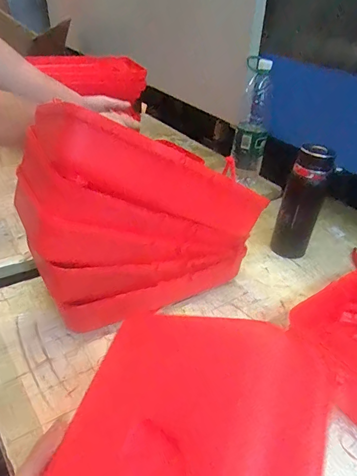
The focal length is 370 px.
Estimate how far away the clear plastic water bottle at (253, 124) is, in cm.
99.1
